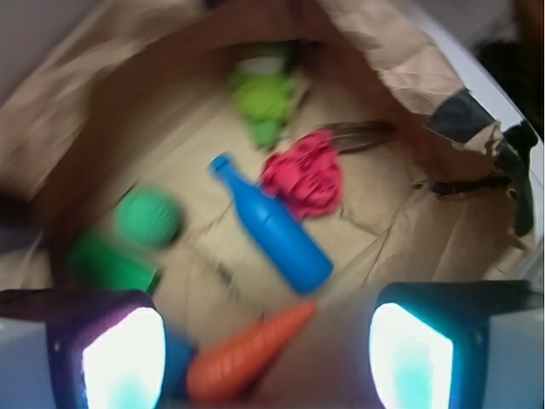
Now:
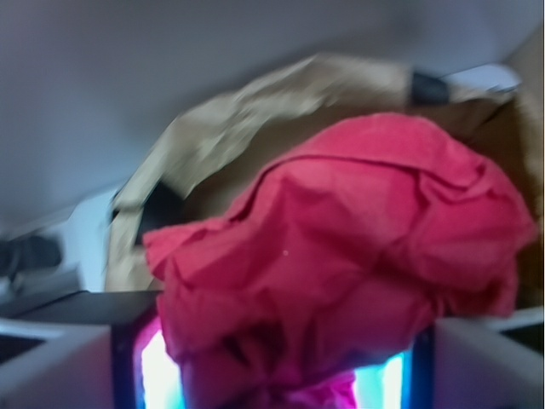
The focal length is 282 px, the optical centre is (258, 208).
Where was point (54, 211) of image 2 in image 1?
out of view
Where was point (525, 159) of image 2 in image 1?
[335, 23]
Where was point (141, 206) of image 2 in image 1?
out of view
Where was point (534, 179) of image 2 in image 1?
[352, 37]
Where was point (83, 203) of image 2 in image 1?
out of view
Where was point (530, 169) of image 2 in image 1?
[344, 29]
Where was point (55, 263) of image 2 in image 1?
out of view
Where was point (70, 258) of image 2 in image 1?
out of view
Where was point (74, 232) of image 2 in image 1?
out of view
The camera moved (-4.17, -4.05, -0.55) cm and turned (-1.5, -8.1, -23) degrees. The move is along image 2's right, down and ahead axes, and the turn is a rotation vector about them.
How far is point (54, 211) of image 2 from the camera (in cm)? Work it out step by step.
Same point in image 1: out of view, so can't triangulate
Depth ≈ 24.4 cm
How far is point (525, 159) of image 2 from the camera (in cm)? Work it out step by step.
Same point in image 1: (335, 23)
Lens distortion: too large to triangulate
Depth ≈ 11.7 cm
